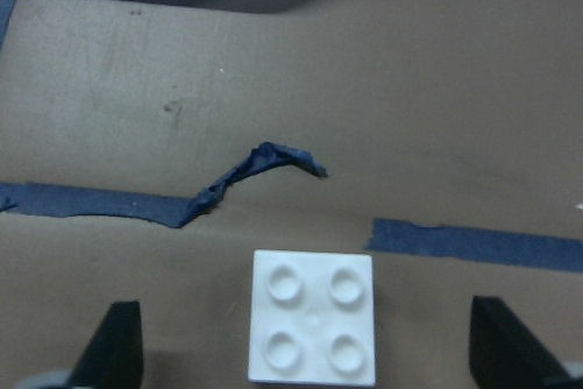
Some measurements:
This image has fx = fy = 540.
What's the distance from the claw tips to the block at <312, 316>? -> Distance is 2 cm.
